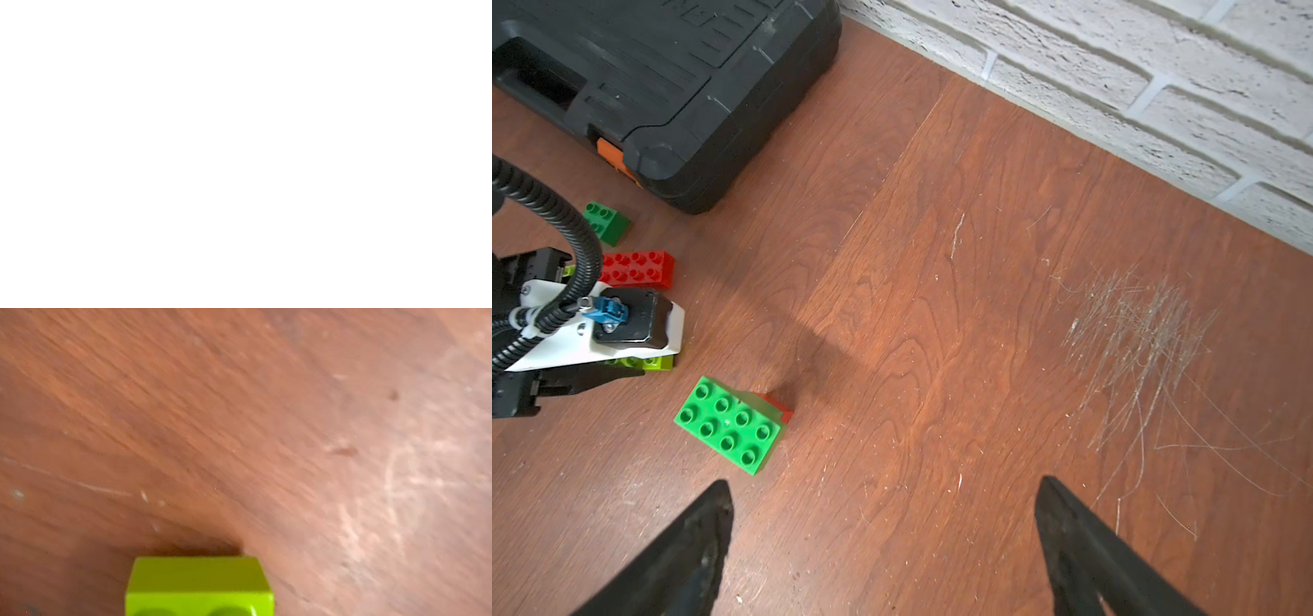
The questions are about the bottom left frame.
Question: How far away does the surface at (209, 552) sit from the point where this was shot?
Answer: About 11.2 cm.

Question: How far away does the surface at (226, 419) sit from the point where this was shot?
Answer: About 10.5 cm.

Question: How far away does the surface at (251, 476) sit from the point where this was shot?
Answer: About 10.9 cm.

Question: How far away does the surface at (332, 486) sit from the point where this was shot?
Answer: About 11.2 cm.

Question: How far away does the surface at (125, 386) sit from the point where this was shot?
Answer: About 10.1 cm.

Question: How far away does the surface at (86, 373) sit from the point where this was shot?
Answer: About 9.9 cm.

